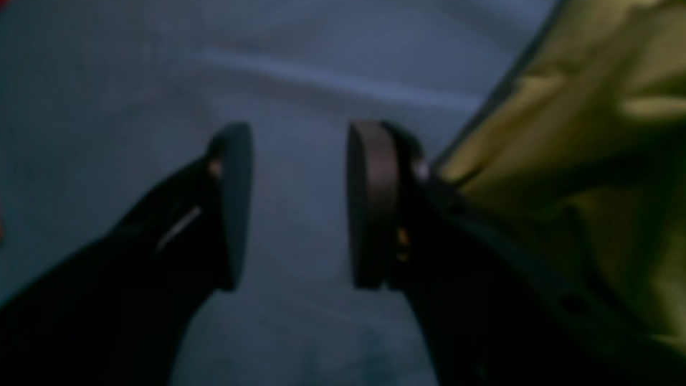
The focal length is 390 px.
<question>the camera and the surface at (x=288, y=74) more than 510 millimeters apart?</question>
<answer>nope</answer>
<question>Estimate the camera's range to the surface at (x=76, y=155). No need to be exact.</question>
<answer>The distance between the lens and the surface at (x=76, y=155) is 27 centimeters.</answer>
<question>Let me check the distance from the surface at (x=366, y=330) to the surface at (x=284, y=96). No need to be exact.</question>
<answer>The surface at (x=366, y=330) and the surface at (x=284, y=96) sit about 15 centimeters from each other.</answer>
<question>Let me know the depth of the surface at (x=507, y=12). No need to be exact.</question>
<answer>The range from the camera to the surface at (x=507, y=12) is 22 centimeters.</answer>
